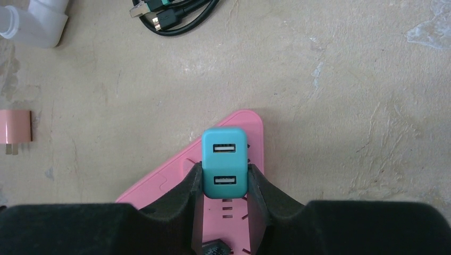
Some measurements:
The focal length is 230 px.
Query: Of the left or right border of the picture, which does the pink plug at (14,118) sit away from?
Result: right
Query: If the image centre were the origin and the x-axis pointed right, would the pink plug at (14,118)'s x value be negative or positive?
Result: negative
